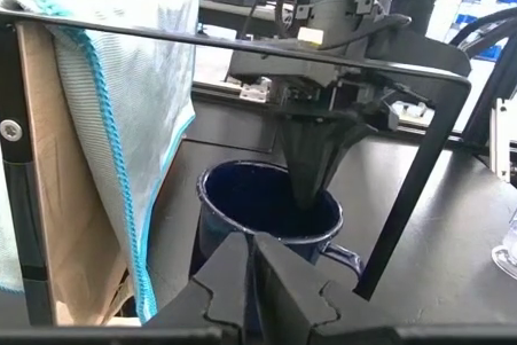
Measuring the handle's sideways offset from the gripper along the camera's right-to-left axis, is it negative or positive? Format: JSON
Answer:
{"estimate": "negative"}
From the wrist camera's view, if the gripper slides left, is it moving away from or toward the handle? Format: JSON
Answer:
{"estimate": "away from"}
